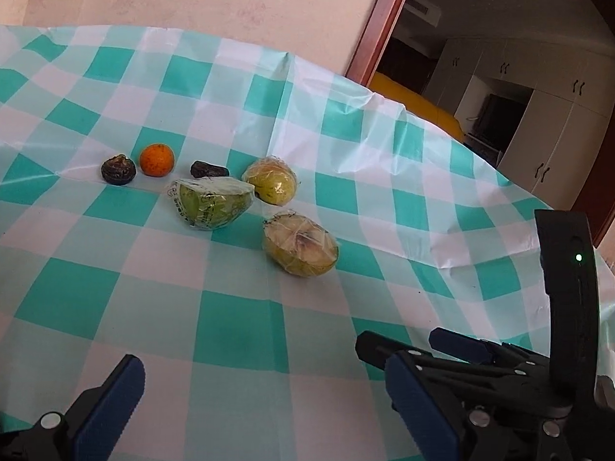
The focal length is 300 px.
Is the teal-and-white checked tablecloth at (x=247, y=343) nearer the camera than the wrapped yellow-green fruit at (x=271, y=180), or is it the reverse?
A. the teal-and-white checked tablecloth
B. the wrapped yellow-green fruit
A

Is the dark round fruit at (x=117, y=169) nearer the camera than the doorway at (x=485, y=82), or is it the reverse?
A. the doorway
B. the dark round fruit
B

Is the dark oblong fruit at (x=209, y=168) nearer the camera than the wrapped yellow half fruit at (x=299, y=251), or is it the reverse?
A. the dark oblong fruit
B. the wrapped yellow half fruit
B

